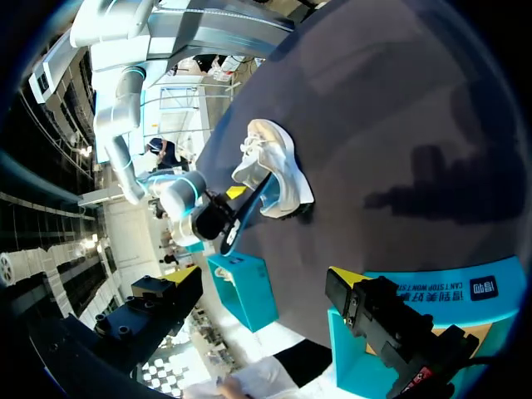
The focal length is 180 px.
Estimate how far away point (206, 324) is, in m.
6.558
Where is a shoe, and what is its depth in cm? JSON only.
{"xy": [267, 147], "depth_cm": 39.1}
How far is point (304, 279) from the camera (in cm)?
47.9
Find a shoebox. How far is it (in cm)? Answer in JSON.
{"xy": [246, 295], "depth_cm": 58.6}
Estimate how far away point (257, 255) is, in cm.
68.4
